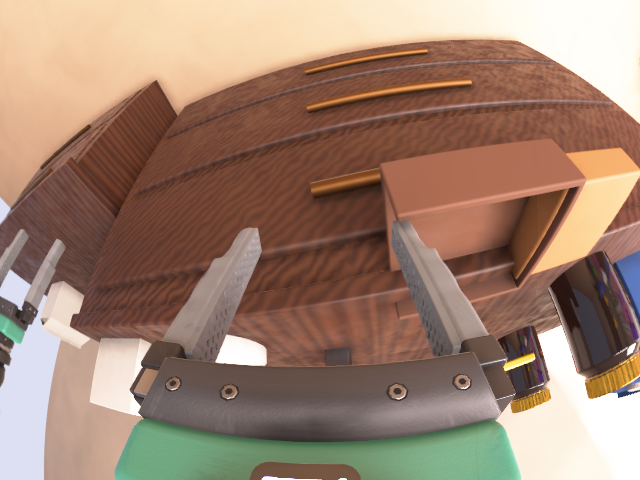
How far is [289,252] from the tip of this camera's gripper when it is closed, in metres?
0.18

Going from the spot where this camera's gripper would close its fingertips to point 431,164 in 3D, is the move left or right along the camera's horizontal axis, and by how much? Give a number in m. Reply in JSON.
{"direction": "right", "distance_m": 0.070}

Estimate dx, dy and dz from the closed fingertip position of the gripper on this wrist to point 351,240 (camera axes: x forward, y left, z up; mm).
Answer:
(162, -34, -3)

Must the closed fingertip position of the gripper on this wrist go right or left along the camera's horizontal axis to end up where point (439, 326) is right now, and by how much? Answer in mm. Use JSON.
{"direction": "right", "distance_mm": 37}

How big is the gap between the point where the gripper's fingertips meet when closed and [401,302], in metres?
0.16

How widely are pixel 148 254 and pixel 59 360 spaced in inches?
79.08

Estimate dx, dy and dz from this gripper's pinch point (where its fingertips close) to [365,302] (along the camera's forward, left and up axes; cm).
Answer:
(11.5, -4.5, -6.8)

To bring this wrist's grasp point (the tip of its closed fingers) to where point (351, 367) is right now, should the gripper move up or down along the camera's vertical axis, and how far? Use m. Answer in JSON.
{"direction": "down", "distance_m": 0.032}

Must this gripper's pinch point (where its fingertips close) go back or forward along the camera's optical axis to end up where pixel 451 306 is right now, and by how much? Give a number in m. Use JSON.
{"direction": "back", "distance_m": 0.081}

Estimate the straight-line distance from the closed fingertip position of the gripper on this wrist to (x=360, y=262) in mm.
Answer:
154

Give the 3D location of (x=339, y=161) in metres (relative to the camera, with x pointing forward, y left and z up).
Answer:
(0.410, -0.030, 0.119)

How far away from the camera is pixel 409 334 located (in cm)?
39.4

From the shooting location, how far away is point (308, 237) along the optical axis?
33.6 centimetres

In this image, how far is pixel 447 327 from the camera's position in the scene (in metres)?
0.08

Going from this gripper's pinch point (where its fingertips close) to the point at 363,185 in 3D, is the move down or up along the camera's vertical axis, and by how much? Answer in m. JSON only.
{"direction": "up", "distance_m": 0.068}

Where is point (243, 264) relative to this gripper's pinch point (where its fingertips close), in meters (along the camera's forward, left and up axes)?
(-0.031, 0.042, -0.015)

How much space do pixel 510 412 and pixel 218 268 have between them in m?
1.05

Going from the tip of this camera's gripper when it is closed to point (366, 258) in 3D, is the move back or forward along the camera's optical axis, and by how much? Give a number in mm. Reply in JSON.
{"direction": "forward", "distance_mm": 146}

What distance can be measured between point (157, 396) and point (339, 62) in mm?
815

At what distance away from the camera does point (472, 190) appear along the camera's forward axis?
0.15 meters
